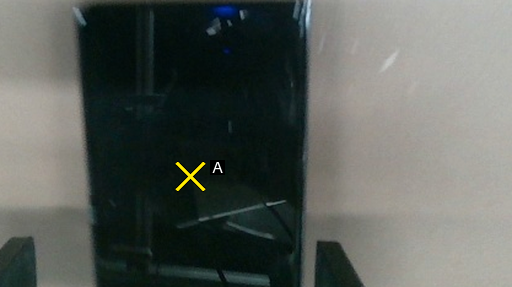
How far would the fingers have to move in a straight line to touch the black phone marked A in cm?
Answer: Roughly 3.1 cm.
